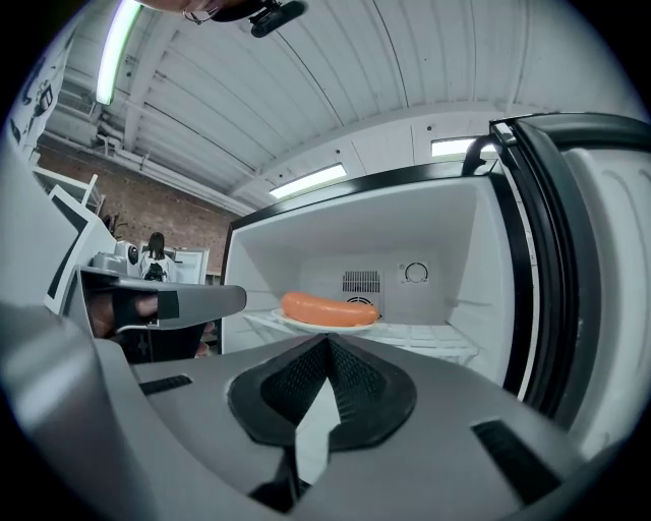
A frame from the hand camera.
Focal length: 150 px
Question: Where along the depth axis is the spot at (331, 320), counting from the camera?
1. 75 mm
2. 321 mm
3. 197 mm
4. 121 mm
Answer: 3

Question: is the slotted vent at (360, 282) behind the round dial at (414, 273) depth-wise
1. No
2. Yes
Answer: 2

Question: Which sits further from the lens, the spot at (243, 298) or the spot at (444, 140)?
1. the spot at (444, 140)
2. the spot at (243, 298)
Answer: 1

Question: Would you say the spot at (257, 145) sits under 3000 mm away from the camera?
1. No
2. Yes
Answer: 2

